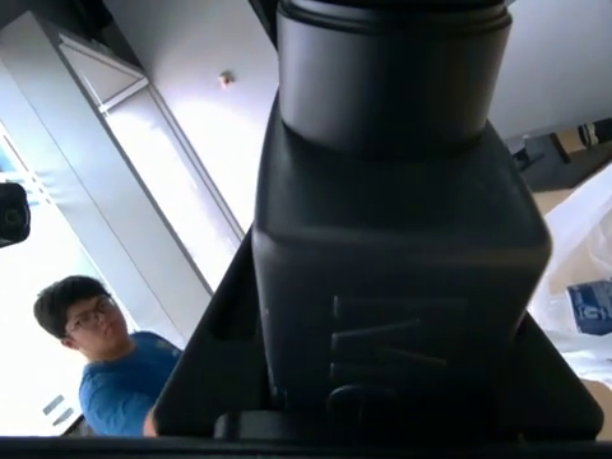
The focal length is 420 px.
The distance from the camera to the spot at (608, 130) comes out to 88.7 centimetres.
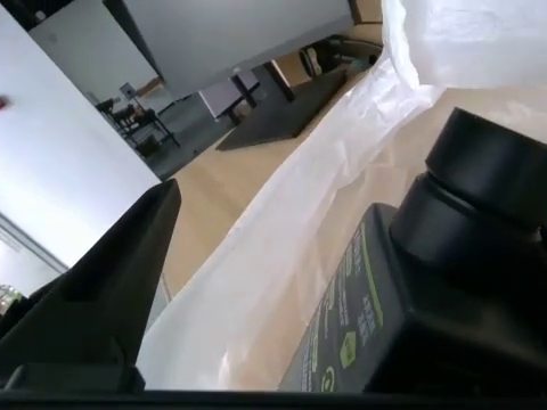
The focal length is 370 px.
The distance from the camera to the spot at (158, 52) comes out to 74.5 centimetres.
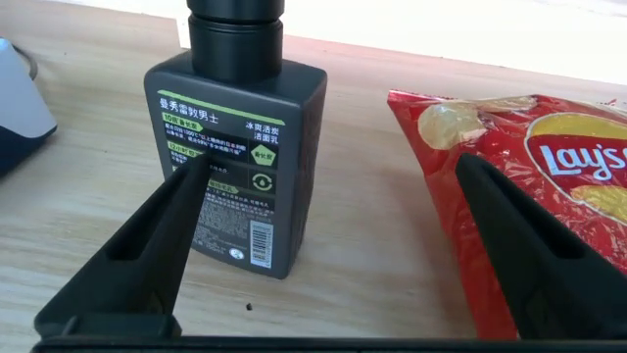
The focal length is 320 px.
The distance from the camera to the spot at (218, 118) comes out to 11.4 centimetres.
